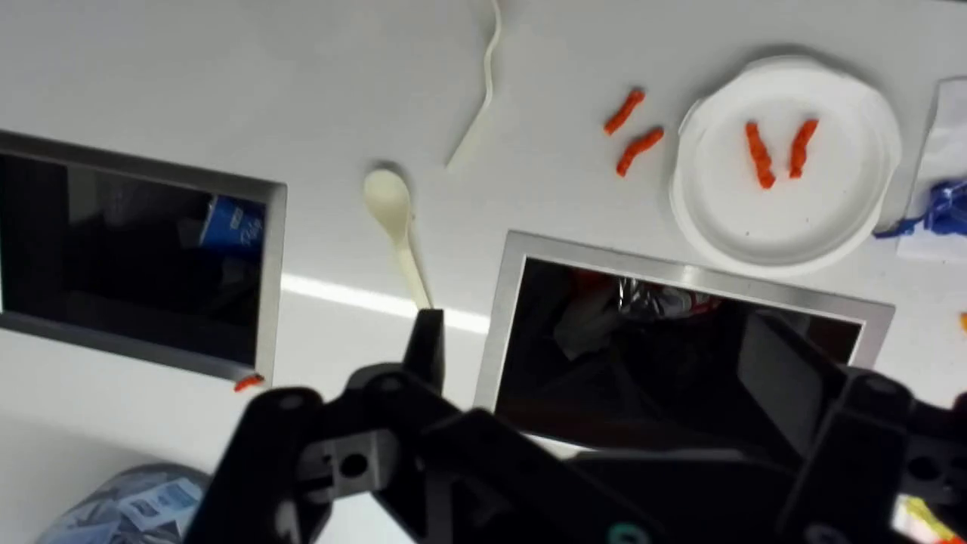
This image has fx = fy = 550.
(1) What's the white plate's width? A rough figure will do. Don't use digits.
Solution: six inches
